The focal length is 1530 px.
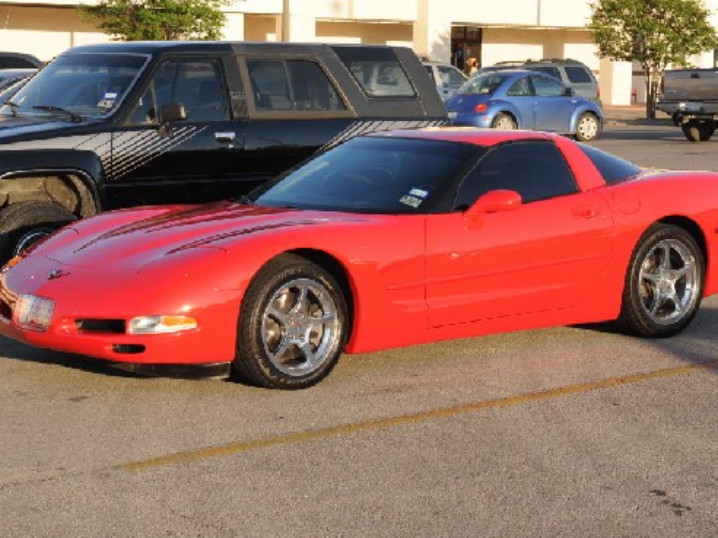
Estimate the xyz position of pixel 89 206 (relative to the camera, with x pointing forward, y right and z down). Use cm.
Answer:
(1061, -186, -43)

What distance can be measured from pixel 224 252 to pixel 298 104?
427cm

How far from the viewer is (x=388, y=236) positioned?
8077 mm

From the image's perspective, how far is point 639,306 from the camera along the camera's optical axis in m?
9.13

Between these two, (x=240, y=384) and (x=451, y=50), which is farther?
(x=451, y=50)

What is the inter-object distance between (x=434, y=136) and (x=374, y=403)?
2.17 meters

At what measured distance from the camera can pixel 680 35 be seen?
45150 mm

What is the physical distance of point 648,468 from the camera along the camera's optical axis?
20.9ft

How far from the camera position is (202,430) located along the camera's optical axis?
691 centimetres

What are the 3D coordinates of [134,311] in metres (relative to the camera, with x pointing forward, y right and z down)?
(7.39, -1.08, 0.20)

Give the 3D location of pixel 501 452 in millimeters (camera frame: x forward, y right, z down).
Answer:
(6575, 611, 789)

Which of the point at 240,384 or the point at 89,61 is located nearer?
the point at 240,384

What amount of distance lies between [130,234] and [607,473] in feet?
10.2

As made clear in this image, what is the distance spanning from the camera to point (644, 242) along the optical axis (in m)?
9.14

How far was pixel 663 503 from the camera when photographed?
5.88 m

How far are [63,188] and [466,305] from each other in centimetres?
365

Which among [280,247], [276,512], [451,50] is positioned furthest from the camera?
[451,50]

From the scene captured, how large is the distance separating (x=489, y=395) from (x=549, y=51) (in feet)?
172

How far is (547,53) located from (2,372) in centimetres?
5235

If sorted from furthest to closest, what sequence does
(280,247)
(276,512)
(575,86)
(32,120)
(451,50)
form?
(451,50) → (575,86) → (32,120) → (280,247) → (276,512)

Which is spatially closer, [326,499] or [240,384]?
[326,499]

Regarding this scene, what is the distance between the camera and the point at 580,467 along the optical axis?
20.8ft

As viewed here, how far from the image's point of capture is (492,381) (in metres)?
8.02
